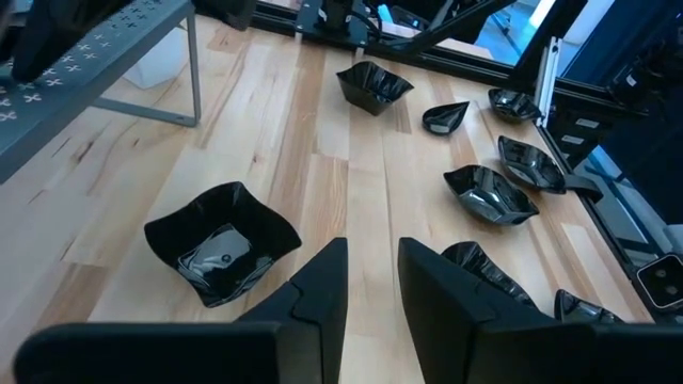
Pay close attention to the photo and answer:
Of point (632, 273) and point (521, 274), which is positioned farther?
point (632, 273)

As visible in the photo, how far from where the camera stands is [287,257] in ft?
0.959

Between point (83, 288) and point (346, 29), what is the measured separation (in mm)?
532

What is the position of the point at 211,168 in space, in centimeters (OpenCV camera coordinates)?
(-13.1, -2.7, 34.2)

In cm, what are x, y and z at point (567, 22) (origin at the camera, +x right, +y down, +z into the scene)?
(36.0, -27.8, 55.1)

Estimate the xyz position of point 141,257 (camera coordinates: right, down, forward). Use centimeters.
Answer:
(-15.5, 4.8, 26.3)

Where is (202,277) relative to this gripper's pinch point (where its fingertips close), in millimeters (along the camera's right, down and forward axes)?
(-116, 43, 149)

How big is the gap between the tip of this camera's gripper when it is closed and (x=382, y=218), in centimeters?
24.0

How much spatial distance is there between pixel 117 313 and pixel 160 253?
1.87 inches

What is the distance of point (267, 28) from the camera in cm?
57.8

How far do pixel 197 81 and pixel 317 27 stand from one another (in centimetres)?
31.0

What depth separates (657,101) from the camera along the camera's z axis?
643 mm

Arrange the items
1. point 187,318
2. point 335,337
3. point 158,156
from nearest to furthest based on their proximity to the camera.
point 335,337 → point 187,318 → point 158,156

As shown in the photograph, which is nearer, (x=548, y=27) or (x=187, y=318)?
(x=187, y=318)

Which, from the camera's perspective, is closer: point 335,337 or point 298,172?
point 335,337

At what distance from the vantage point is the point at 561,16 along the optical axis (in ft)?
1.788

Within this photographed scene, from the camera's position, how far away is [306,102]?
1.503 feet

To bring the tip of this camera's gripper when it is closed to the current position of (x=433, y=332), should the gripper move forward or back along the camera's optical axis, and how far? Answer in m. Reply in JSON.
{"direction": "back", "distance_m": 0.032}

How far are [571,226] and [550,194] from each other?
5.1 cm

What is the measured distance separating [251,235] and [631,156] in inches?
100.30

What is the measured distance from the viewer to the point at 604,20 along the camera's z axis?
7.821 feet

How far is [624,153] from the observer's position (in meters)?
2.100

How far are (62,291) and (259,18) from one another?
0.497 meters

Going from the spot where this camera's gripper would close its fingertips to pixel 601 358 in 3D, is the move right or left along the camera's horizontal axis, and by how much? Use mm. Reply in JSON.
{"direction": "right", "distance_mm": 17}

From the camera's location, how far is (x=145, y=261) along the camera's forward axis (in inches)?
10.27

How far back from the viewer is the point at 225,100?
1.381 feet

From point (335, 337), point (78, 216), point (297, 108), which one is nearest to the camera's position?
point (335, 337)
